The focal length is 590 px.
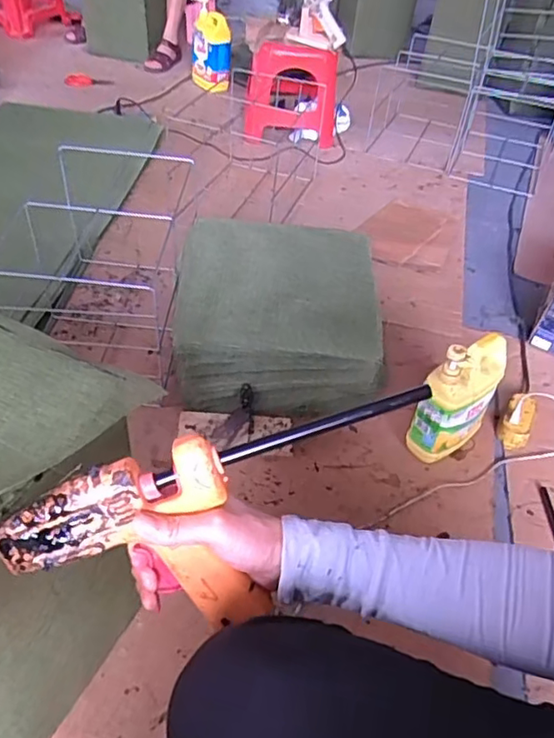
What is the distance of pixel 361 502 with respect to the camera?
37.69 inches

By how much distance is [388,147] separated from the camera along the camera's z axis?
1.924 meters

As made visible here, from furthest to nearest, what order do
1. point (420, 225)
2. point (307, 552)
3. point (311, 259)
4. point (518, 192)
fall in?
point (518, 192), point (420, 225), point (311, 259), point (307, 552)

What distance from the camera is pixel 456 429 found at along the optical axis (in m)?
0.957

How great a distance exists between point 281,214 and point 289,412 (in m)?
0.706

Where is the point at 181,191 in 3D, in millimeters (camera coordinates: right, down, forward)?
(-256, -475, 1579)

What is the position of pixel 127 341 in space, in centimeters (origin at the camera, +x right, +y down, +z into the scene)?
(-30.4, -5.5, 119.9)

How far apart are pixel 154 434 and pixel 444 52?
1.632 m

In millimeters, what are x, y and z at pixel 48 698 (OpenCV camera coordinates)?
(-244, 353, 621)

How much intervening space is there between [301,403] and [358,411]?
651 millimetres

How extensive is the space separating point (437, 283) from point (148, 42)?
1.567 metres

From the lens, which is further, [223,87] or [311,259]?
[223,87]

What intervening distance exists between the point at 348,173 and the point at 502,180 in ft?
1.613

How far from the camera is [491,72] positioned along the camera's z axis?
188.8cm

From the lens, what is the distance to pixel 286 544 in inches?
15.97

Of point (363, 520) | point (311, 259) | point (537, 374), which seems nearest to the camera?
point (363, 520)

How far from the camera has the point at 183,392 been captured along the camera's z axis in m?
1.043

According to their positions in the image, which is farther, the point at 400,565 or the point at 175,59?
the point at 175,59

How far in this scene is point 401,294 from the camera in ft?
4.439

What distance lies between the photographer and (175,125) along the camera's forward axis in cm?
172.3

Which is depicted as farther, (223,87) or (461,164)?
(223,87)

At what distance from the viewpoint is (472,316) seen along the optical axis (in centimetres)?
134.0

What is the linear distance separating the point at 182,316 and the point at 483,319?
73.9 cm
